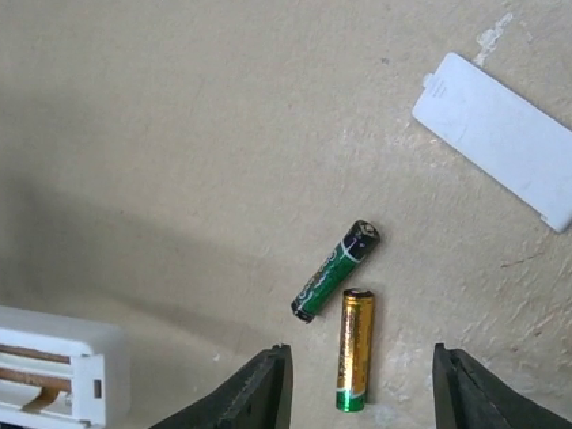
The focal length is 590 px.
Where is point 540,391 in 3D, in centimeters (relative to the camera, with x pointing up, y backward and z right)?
(-5.4, -16.8, 7.7)

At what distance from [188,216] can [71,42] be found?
114 mm

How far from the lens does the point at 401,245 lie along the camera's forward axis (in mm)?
196

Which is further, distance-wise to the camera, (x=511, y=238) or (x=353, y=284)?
(x=353, y=284)

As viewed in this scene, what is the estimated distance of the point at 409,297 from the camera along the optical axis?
195 mm

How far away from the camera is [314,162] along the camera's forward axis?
218 mm

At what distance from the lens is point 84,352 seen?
0.650 ft

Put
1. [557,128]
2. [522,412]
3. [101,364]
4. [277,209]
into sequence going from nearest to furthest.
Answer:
[522,412], [557,128], [101,364], [277,209]

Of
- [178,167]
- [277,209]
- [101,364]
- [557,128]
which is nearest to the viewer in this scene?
[557,128]

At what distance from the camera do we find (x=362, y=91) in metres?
0.205

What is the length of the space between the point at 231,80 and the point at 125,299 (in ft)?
0.384

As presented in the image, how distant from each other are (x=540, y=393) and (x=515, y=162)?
2.78 inches

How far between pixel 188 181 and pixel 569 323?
0.538ft

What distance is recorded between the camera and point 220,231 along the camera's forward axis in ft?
0.814

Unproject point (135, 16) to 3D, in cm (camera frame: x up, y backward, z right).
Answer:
(8.7, -27.7, -6.5)

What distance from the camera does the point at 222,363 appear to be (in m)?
0.251

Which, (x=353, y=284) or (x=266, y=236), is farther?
(x=266, y=236)

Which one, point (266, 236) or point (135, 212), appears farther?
point (135, 212)

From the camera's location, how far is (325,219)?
0.216m

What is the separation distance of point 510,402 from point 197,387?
7.41 inches

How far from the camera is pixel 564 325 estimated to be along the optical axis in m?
0.163

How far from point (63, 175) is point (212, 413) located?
0.806ft

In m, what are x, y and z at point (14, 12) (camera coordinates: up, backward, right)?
(0.106, -0.338, -0.141)
